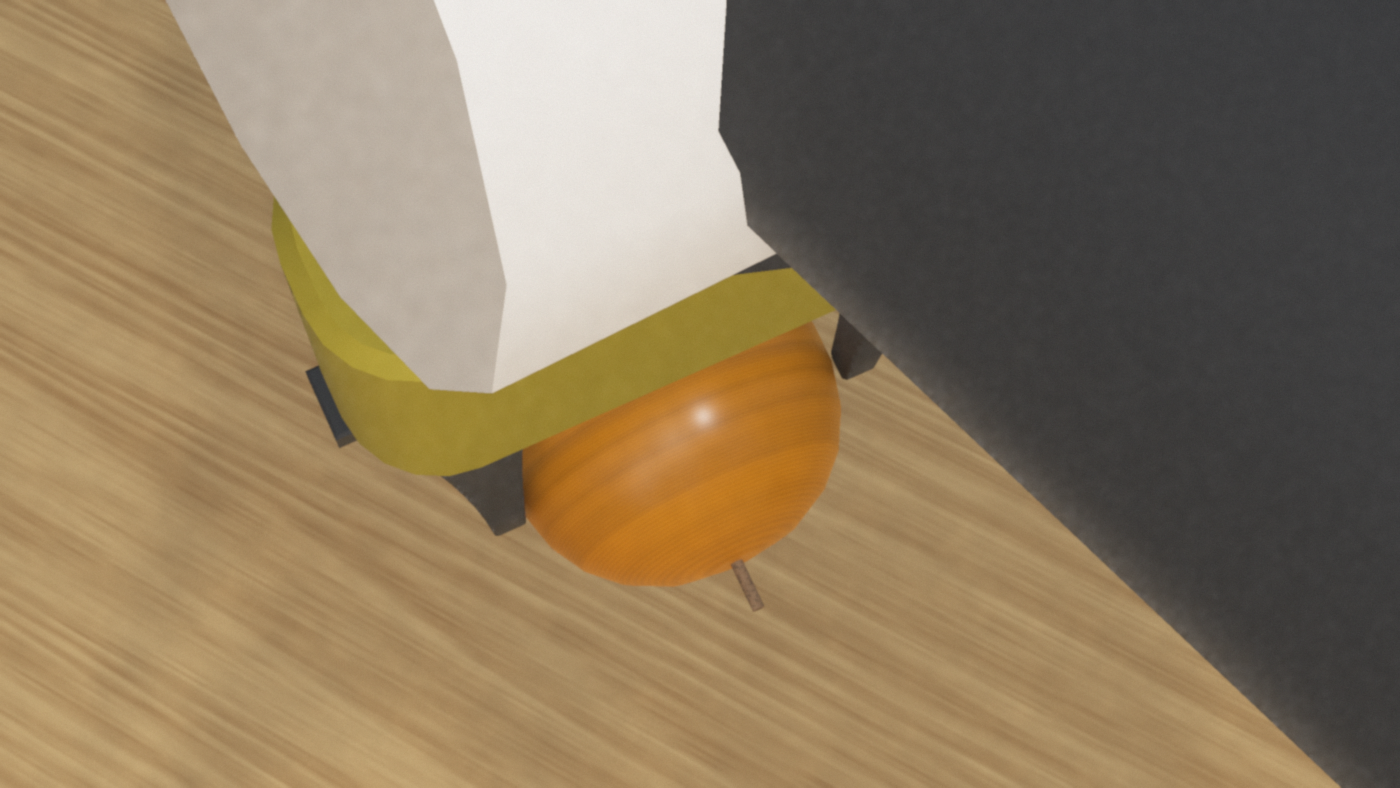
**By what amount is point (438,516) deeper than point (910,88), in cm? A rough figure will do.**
53

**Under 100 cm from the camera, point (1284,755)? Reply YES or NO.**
YES.

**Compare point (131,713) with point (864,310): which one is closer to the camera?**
point (864,310)

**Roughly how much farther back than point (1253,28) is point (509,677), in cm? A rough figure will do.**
52

